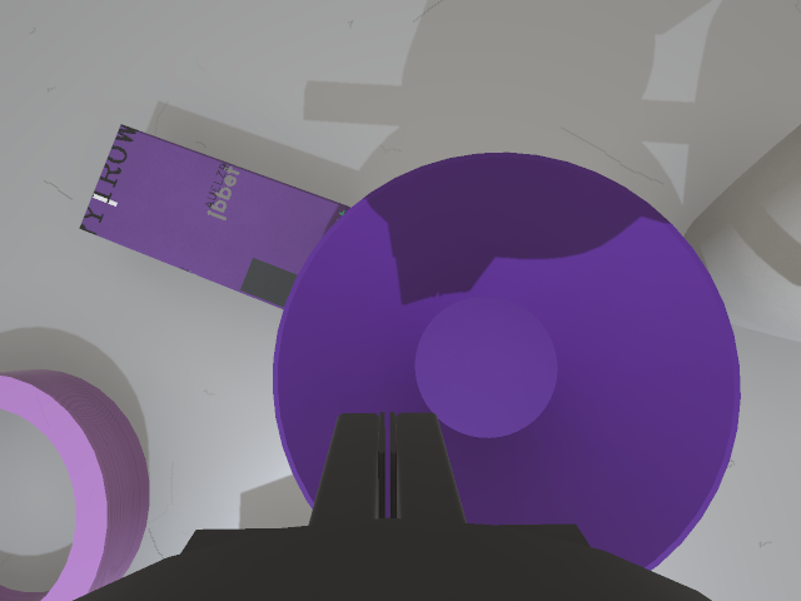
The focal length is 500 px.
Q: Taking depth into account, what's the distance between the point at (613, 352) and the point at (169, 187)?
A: 15.9 centimeters.
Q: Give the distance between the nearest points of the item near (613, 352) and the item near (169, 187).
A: 1.7 centimeters.
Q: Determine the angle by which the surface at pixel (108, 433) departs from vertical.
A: 0°.
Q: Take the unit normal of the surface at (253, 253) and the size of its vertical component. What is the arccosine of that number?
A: 0°.
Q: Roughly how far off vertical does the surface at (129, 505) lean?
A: 0°.
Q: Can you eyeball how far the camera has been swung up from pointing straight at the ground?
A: 7°.
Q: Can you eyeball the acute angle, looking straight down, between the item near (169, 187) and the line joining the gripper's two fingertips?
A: 21°.
